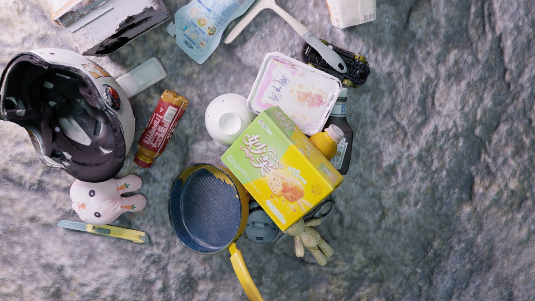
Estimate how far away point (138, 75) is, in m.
0.816
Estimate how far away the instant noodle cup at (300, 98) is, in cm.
82.3
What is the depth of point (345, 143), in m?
0.838
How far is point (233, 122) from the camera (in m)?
0.803
